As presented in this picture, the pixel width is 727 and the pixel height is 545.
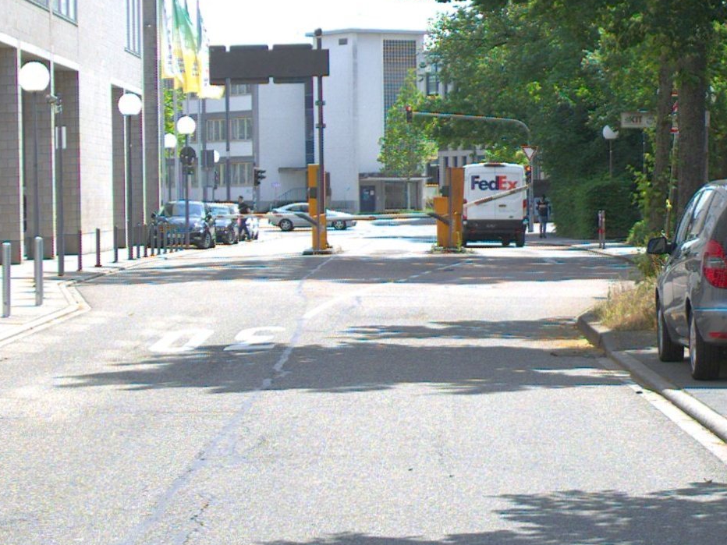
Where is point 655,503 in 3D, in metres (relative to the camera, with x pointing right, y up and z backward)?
(1.43, -1.12, -13.07)

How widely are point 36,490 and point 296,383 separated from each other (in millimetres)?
7674

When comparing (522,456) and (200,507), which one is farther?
(522,456)

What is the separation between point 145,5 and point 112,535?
225ft

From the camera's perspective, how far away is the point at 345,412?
18.6 metres

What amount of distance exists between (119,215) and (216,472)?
58.2 meters

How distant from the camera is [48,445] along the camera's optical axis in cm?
1636

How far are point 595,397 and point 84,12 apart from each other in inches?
1856

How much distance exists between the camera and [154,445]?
53.1ft

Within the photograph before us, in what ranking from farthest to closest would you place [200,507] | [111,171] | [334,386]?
[111,171], [334,386], [200,507]

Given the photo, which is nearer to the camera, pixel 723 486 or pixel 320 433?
pixel 723 486

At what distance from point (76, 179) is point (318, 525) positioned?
52.7 meters

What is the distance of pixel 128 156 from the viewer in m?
74.6

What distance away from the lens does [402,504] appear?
42.9ft

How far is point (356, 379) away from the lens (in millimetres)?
21989

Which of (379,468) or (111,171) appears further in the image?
(111,171)

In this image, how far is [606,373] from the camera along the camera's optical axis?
74.6 ft

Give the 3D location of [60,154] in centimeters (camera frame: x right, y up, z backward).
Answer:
(-728, 281, -6438)

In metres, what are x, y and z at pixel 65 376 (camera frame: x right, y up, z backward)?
(-2.57, -0.90, -23.13)

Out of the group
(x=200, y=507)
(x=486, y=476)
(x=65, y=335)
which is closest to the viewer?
(x=200, y=507)

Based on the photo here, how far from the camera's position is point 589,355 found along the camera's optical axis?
2570cm

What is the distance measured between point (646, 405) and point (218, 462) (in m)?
4.95

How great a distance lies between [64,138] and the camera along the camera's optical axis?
2534 inches
